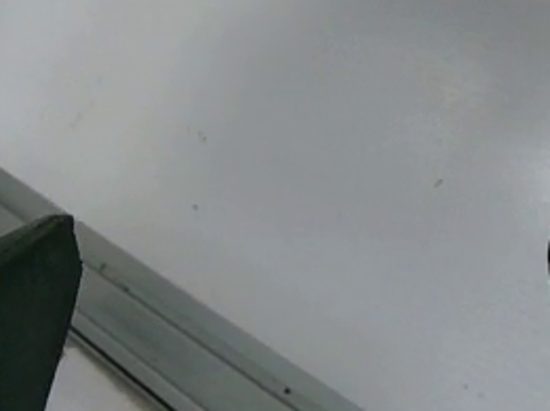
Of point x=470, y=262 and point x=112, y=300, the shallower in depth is point x=470, y=262.
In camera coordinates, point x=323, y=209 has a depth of 0.410 meters.
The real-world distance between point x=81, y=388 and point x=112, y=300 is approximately 0.054 meters.
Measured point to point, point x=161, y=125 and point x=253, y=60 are 0.081 meters apart.
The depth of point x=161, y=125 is 0.508 meters.
